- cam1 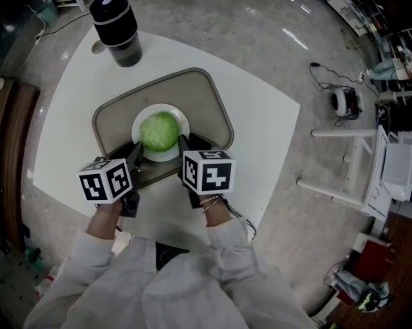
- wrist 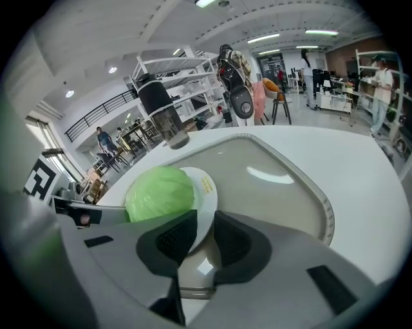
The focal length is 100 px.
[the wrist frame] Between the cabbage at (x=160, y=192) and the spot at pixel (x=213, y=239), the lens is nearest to the spot at pixel (x=213, y=239).
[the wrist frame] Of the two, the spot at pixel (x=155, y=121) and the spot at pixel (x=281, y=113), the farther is the spot at pixel (x=281, y=113).
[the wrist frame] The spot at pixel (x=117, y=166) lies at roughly 2.46m from the camera.
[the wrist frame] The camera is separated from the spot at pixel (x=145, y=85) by 0.20m.
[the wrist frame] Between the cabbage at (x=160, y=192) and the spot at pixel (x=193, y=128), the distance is 2.12m.
